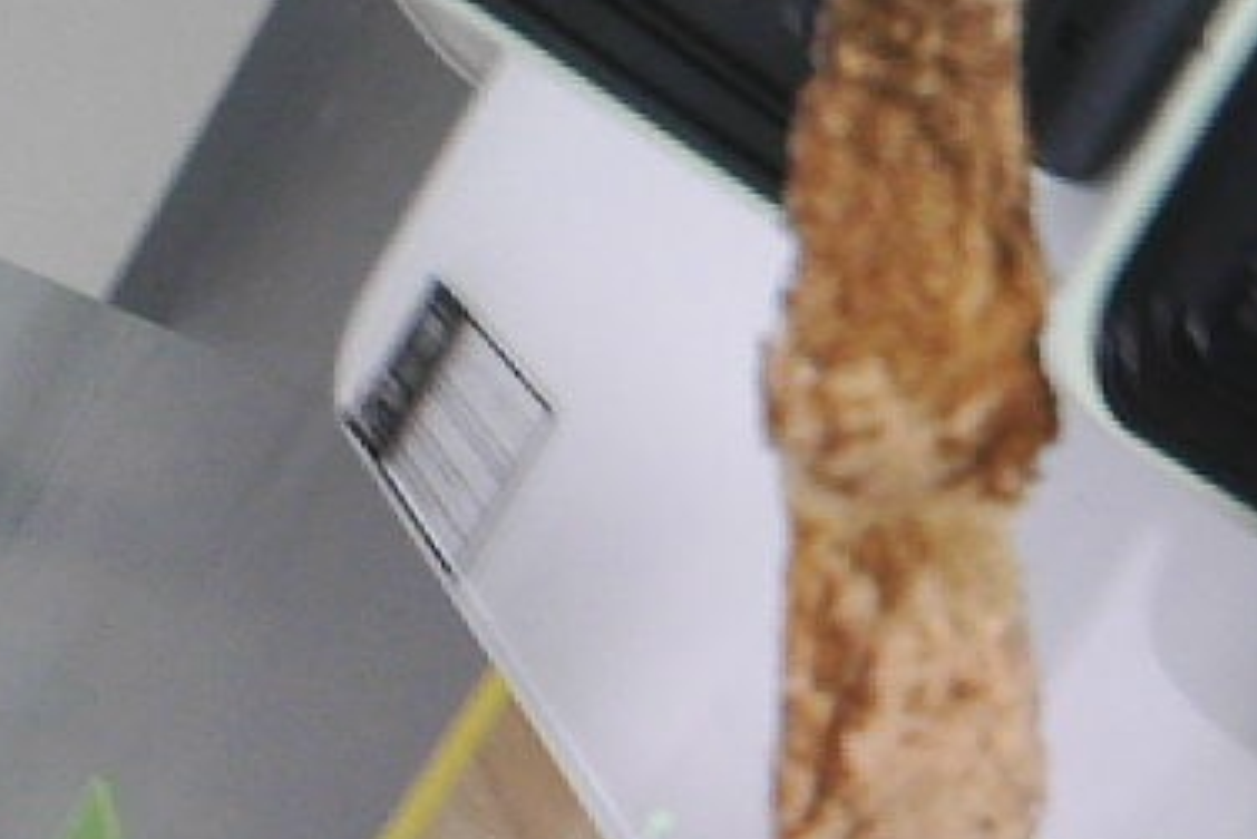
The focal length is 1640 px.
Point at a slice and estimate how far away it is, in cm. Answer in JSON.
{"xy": [904, 509], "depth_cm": 9.1}
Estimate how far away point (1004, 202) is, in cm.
9.8
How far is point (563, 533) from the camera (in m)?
0.530
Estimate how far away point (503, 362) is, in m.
0.594
